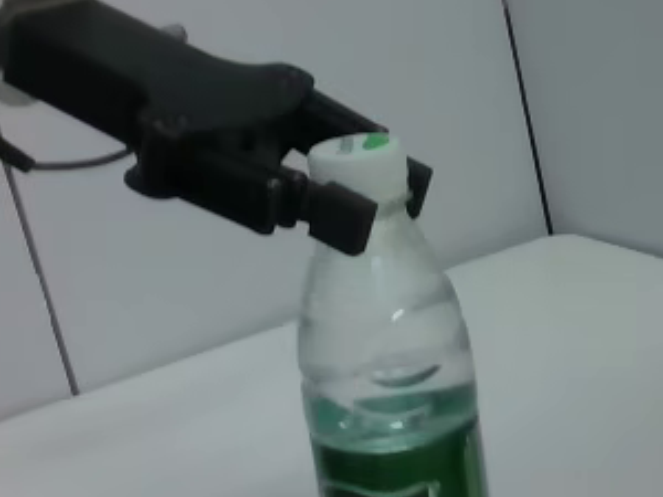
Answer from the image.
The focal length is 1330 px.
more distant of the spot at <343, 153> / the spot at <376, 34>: the spot at <376, 34>
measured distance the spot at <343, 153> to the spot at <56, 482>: 42.9 centimetres
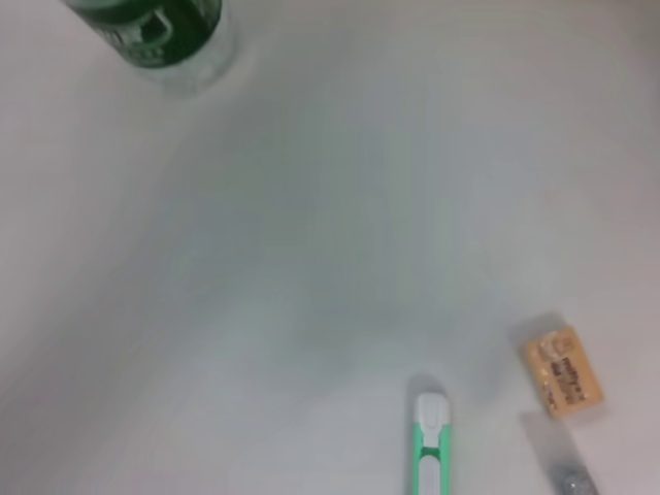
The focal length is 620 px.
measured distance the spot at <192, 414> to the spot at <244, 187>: 11.2 centimetres
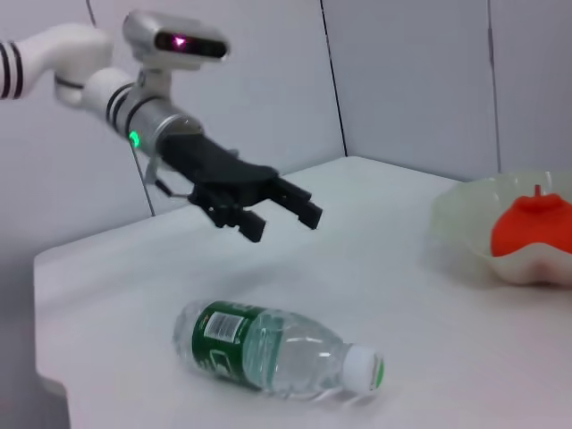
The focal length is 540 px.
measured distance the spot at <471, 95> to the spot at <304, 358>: 49.8 centimetres
